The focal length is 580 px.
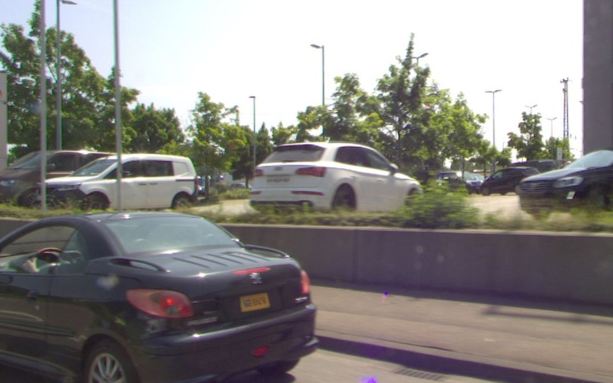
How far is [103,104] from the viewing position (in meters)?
31.4

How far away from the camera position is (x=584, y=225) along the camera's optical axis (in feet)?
23.3

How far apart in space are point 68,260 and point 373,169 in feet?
24.6

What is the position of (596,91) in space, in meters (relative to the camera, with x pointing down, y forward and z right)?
(-2.82, 16.00, 8.43)

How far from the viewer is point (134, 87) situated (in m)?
31.1

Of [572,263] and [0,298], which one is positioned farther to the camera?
[572,263]

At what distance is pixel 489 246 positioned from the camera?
24.3ft

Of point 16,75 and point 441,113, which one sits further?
point 16,75

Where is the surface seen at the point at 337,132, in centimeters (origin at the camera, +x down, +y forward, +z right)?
(-240, 2490, 136)

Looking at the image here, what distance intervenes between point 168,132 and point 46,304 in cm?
5433

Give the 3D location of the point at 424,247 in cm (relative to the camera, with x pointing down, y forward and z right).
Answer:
(75, 803, 165)

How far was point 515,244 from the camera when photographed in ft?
23.5

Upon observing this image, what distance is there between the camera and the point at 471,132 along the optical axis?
33.0m

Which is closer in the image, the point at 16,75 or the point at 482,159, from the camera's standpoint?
the point at 16,75

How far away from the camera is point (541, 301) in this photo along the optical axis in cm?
688

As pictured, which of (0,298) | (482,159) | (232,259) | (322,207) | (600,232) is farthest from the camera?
(482,159)

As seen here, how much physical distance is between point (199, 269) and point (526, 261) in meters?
4.64

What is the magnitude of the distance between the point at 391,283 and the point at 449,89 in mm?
25956

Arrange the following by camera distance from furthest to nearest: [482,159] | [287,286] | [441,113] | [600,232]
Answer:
[482,159] → [441,113] → [600,232] → [287,286]

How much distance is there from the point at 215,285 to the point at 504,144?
4305cm

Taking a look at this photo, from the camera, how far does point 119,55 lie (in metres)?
13.4

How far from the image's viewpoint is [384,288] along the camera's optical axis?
8.26m

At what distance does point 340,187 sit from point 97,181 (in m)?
8.54
